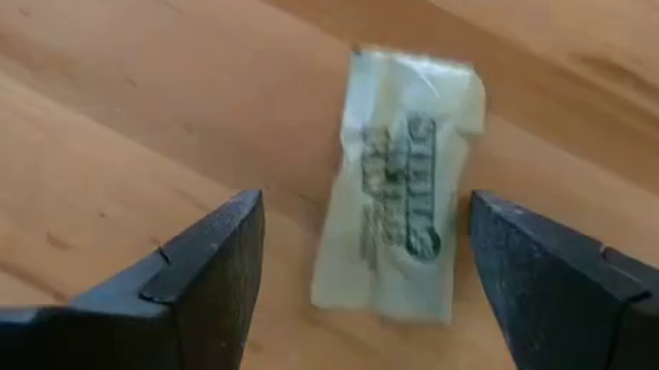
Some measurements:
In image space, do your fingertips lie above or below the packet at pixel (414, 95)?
Below
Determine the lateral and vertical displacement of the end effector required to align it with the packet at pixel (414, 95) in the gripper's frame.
Right by 0.9 cm and up by 2.5 cm
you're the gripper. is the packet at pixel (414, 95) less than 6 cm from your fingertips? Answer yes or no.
Yes
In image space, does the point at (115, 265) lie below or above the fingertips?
Below
